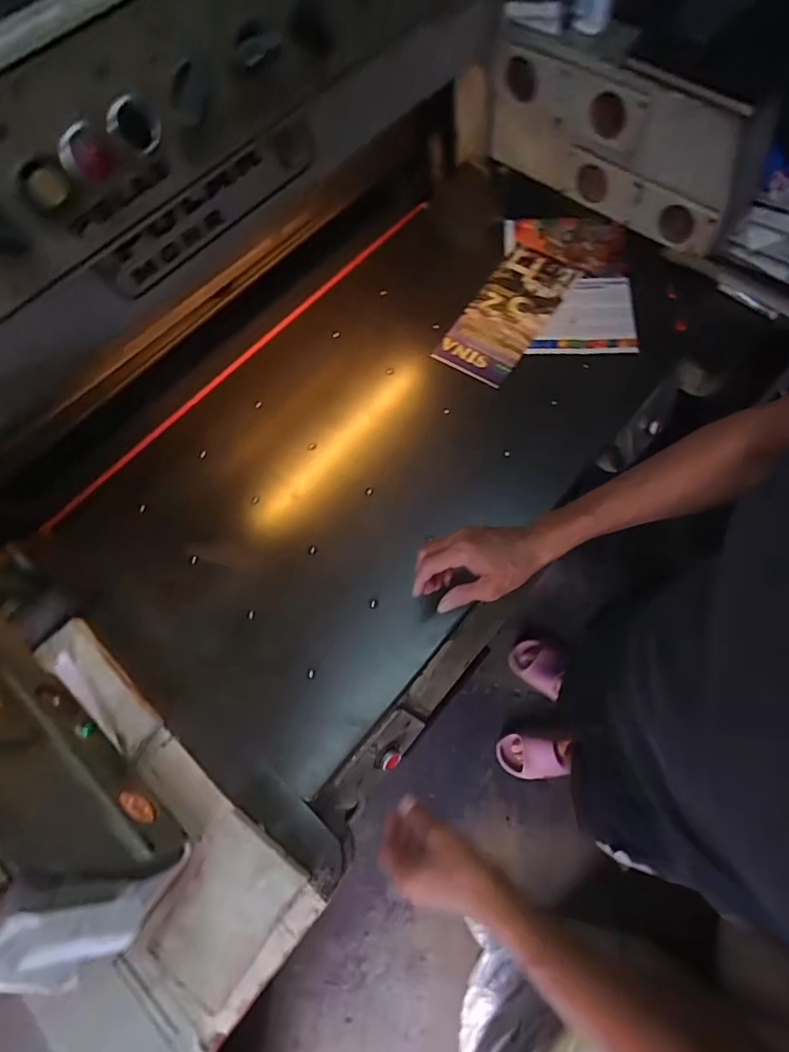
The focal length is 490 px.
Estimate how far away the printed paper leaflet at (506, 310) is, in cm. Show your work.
Endpoints: (550, 258), (463, 374)
Actual size ≈ 23.8 cm
Size in the image = sqrt((550 - 463)^2 + (374 - 258)^2) = 145 px
Depth = focal length * actual size / size in the image = 490 * 23.8 / 145 = 80.4 cm
